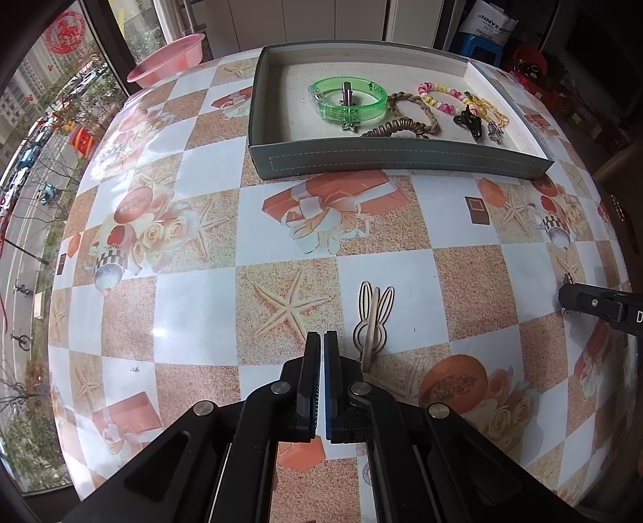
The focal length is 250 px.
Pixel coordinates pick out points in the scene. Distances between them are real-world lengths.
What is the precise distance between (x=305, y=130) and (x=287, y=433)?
0.21 m

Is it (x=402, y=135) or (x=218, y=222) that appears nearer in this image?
(x=218, y=222)

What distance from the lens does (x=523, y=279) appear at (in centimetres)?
15.1

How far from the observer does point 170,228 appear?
166 millimetres

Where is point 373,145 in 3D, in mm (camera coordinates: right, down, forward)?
(34, -88, 150)

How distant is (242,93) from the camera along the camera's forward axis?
21.8 centimetres

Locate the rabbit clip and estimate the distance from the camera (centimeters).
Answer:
[371, 322], 14.4 centimeters

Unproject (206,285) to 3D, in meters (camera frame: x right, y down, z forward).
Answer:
(-0.079, 0.007, 0.152)

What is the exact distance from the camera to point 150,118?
21.5cm

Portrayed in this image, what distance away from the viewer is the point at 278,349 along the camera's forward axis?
14.1cm

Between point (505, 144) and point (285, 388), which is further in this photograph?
point (505, 144)

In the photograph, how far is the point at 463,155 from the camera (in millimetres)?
157

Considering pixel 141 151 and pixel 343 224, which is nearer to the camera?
pixel 343 224

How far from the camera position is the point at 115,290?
5.95 inches

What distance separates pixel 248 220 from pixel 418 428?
0.16 meters

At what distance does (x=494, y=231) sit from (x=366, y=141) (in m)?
0.12

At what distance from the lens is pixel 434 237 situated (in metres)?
0.16

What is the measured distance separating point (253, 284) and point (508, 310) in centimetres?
18.1
